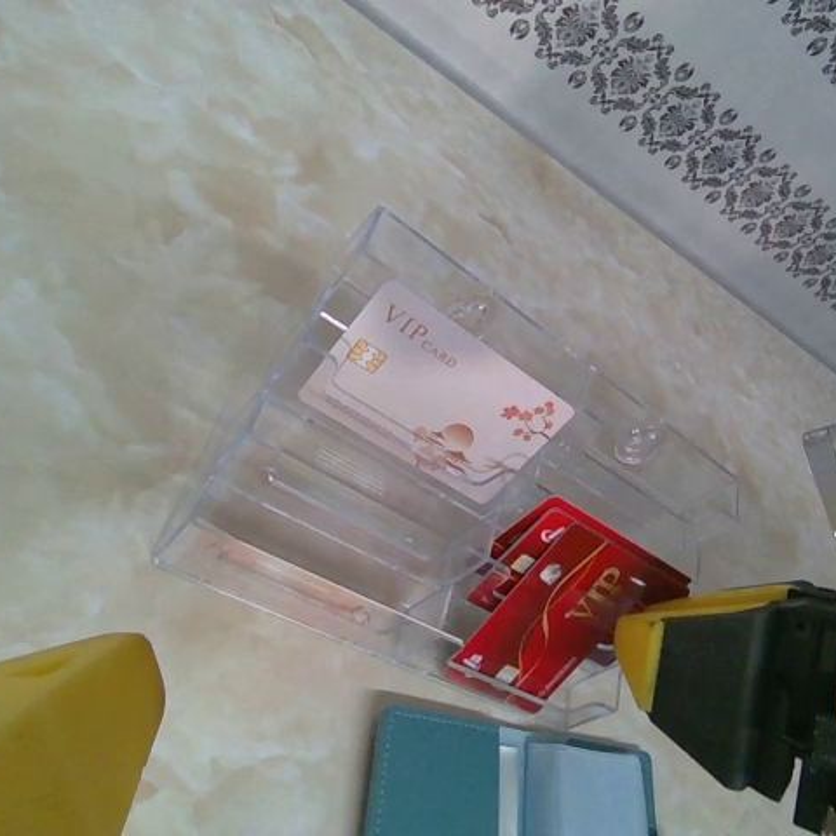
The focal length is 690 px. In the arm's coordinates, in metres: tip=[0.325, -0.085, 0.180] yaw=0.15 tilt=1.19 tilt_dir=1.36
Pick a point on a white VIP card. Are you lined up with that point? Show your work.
White VIP card: pixel (429, 392)
Where the gripper would land if lowered straight down: (116, 778)
Gap right in the picture ≈ 0.047 m
Gap up in the picture ≈ 0.120 m
Picture right, in the arm's axes = (cos(yaw), sin(yaw)) = (cos(0.15), sin(0.15)) = (0.989, 0.149)
Picture up, in the arm's axes = (-sin(yaw), cos(yaw)) = (-0.149, 0.989)
Move = gap right * picture right + gap up * picture up = 0.047 * (0.989, 0.149) + 0.120 * (-0.149, 0.989) = (0.029, 0.126) m
New position = tip + move = (0.325, -0.085) + (0.029, 0.126) = (0.354, 0.041) m
Distance to move = sqrt(0.029^2 + 0.126^2) = 0.129 m
Lined up (within 0.02 m)? 0.129 >= 0.02, so no
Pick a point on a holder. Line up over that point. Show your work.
Holder: pixel (472, 775)
Where the gripper would land if lowered straight down: (116, 778)
Gap right in the picture ≈ 0.125 m
Gap up in the picture ≈ 0.011 m
Picture right, in the arm's axes = (cos(yaw), sin(yaw)) = (cos(0.15), sin(0.15)) = (0.989, 0.149)
Picture up, in the arm's axes = (-sin(yaw), cos(yaw)) = (-0.149, 0.989)
Move = gap right * picture right + gap up * picture up = 0.125 * (0.989, 0.149) + 0.011 * (-0.149, 0.989) = (0.122, 0.030) m
New position = tip + move = (0.325, -0.085) + (0.122, 0.030) = (0.447, -0.055) m
Distance to move = sqrt(0.122^2 + 0.030^2) = 0.126 m
Already lined up (within 0.02 m)? 0.126 >= 0.02, so no
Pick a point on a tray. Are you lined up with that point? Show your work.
Tray: pixel (263, 523)
Where the gripper would land if lowered straight down: (116, 778)
Gap right in the picture ≈ 0.026 m
Gap up in the picture ≈ 0.090 m
Picture right, in the arm's axes = (cos(yaw), sin(yaw)) = (cos(0.15), sin(0.15)) = (0.989, 0.149)
Picture up, in the arm's axes = (-sin(yaw), cos(yaw)) = (-0.149, 0.989)
Move = gap right * picture right + gap up * picture up = 0.026 * (0.989, 0.149) + 0.090 * (-0.149, 0.989) = (0.012, 0.093) m
New position = tip + move = (0.325, -0.085) + (0.012, 0.093) = (0.337, 0.008) m
Distance to move = sqrt(0.012^2 + 0.093^2) = 0.094 m
Lined up (within 0.02 m)? 0.094 >= 0.02, so no
